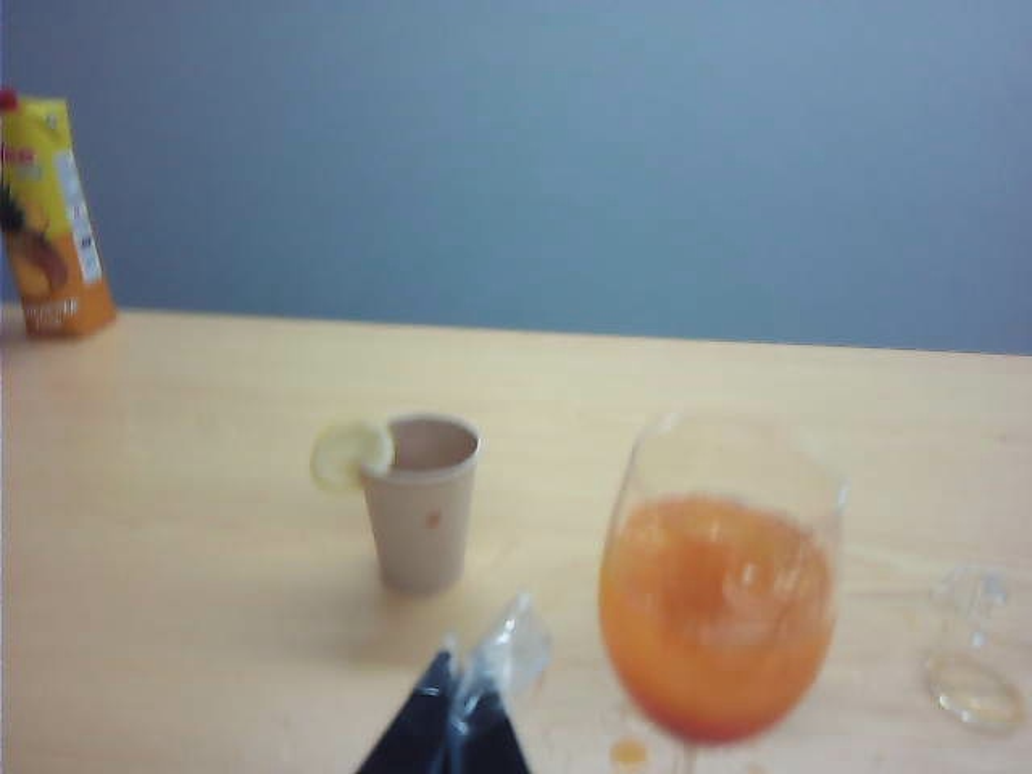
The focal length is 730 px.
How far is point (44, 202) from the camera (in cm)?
72.7
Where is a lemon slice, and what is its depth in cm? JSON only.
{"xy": [350, 457], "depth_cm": 41.5}
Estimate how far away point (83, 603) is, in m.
0.444
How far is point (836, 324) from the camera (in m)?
0.908
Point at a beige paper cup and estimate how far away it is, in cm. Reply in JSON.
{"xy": [423, 502], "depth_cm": 41.6}
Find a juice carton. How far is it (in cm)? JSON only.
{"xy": [52, 218], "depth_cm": 73.6}
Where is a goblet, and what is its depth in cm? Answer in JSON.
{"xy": [721, 589], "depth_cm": 22.7}
